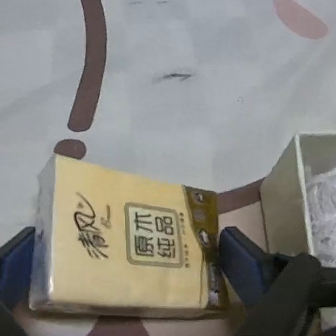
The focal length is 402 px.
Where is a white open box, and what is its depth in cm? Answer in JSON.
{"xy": [287, 181], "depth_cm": 15.0}
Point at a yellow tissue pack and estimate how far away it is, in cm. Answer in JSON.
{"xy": [125, 246], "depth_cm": 12.1}
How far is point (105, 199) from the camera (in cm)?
12.6
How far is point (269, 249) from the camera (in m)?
0.167
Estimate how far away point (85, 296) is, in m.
0.108
